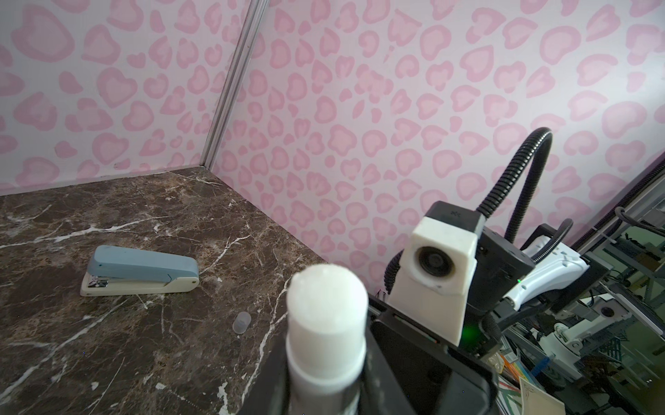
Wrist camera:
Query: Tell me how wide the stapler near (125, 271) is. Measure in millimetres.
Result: approximately 70 millimetres
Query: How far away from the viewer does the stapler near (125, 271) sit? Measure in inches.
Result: approximately 13.6 inches
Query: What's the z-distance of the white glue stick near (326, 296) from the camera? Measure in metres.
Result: approximately 0.065 metres
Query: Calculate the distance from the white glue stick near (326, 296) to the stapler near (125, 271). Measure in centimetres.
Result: approximately 41.1 centimetres
